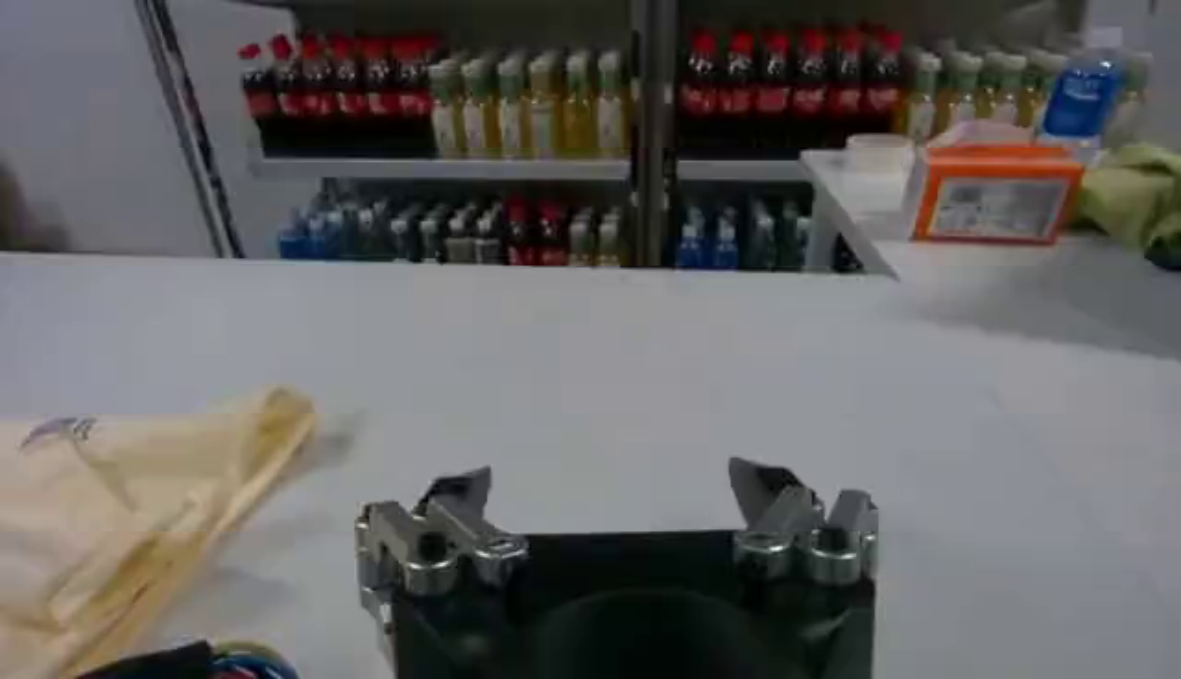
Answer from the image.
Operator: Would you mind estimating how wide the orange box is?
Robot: 10.6 centimetres
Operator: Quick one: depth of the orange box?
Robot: 64.8 centimetres
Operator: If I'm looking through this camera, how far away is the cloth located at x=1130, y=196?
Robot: 66.4 centimetres
